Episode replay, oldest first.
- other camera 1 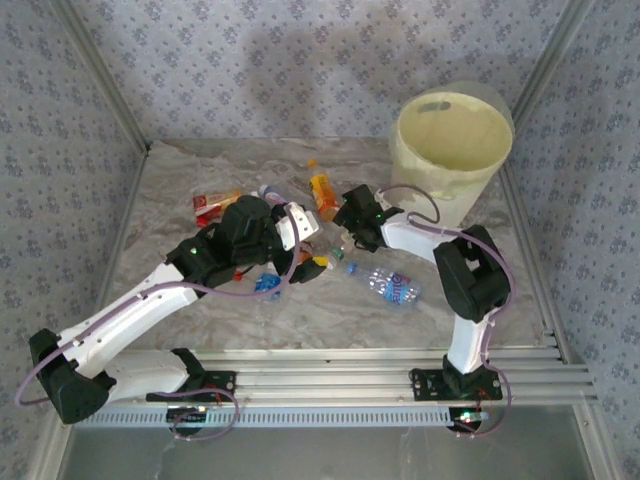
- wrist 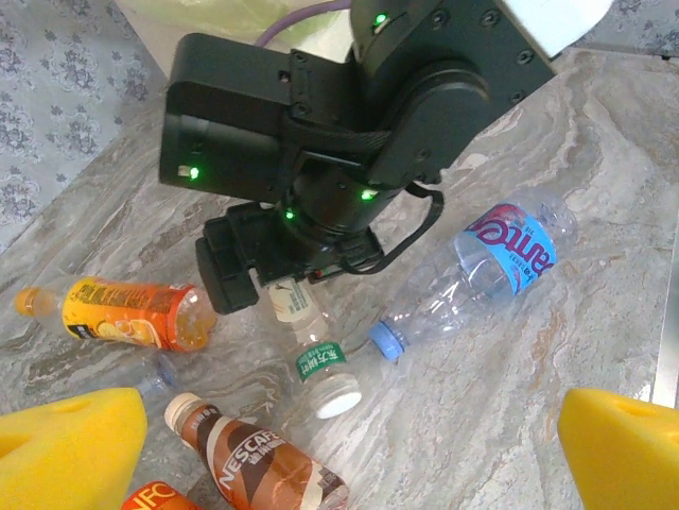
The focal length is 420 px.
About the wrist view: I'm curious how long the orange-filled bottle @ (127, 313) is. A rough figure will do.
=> 210 mm
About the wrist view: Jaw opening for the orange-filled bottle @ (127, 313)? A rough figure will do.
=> 54 mm
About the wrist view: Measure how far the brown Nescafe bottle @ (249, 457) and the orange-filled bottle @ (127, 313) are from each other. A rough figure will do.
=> 174 mm
